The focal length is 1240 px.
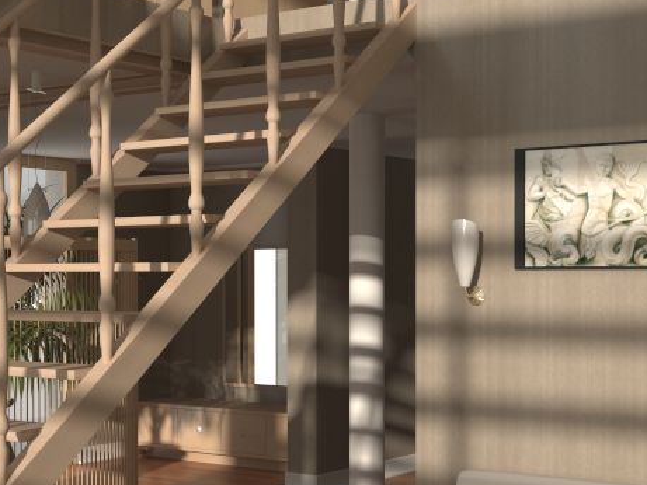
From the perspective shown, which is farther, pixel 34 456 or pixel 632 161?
pixel 632 161

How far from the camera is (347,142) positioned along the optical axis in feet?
28.1

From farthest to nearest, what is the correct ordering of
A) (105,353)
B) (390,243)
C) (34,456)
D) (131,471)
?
(390,243) > (131,471) > (105,353) > (34,456)

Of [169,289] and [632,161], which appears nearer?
[169,289]

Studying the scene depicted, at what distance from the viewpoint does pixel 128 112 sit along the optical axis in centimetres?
706

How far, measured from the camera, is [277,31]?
4.60 metres

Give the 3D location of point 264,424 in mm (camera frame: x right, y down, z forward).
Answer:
(-444, 1372, 9342)

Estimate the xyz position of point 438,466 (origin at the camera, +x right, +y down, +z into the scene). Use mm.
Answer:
(490, 952, 5251)

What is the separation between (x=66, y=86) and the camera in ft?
21.4

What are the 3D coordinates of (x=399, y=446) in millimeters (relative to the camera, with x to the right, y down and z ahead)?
(569, 1534, 9279)

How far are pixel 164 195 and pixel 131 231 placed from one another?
20.3 inches

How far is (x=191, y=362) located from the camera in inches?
415

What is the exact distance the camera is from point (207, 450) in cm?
967

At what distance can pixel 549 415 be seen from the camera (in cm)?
496

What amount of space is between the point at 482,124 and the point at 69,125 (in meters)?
3.32

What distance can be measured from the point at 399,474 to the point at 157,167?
3.36m

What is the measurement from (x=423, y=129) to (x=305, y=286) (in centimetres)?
332

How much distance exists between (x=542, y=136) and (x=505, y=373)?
0.97 meters

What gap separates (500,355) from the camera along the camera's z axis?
5.09m

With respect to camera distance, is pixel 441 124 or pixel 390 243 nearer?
pixel 441 124

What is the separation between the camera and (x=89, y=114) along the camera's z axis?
7.12m

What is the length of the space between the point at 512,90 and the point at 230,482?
4.66 metres

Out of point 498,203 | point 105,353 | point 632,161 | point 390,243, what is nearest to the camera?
point 105,353
